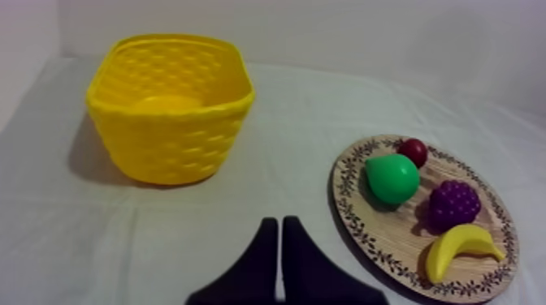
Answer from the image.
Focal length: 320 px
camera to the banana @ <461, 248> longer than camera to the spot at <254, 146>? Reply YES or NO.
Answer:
NO
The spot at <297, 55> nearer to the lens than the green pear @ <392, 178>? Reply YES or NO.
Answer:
NO
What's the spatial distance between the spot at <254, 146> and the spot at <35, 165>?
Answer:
Best guess: 32.3 centimeters.
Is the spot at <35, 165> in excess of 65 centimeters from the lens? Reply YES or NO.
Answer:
NO
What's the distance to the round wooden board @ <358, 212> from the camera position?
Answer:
Close to 37.9 centimeters.
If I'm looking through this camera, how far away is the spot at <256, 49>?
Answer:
Its depth is about 66.6 centimeters.
